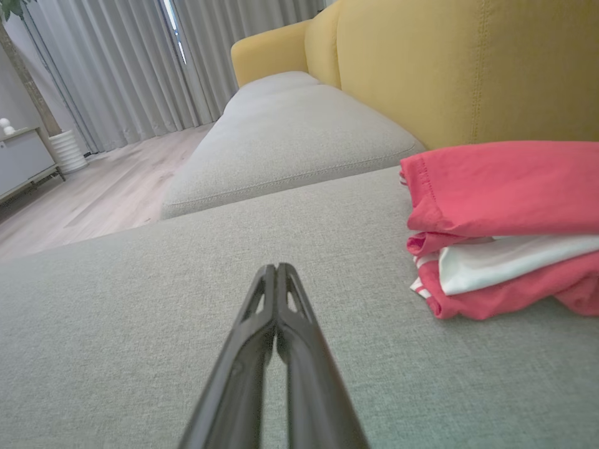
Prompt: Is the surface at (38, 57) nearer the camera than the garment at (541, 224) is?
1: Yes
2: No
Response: 2

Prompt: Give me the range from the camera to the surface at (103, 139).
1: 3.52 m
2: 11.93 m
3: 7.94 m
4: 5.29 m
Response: 1

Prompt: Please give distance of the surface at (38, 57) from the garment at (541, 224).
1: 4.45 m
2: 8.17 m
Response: 1

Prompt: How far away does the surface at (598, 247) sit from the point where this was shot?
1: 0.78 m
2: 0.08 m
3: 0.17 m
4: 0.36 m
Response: 3

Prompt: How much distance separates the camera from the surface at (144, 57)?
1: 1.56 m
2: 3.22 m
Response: 2

